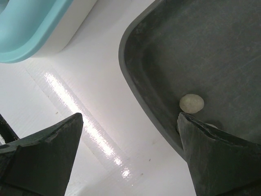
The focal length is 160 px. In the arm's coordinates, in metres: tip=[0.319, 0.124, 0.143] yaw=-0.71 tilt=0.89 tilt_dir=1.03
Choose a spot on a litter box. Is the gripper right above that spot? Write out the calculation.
Litter box: pixel (28, 36)
Going straight down, the gripper lands at: (140, 109)
Error right in the picture: about -0.144 m
Error up in the picture: about 0.096 m
Picture right, in the arm's axes = (cos(yaw), sin(yaw)) = (cos(-0.71), sin(-0.71)) = (0.758, -0.652)
Picture up, in the arm's axes = (-sin(yaw), cos(yaw)) = (0.652, 0.758)
Move = error right * picture right + error up * picture up = -0.144 * (0.758, -0.652) + 0.096 * (0.652, 0.758) = (-0.047, 0.167) m
Goal = tip + move = (0.319, 0.124) + (-0.047, 0.167) = (0.272, 0.291) m
Length of the move = sqrt((-0.047)^2 + 0.167^2) = 0.173 m
Lined up (within 0.02 m)? 0.173 >= 0.02, so no
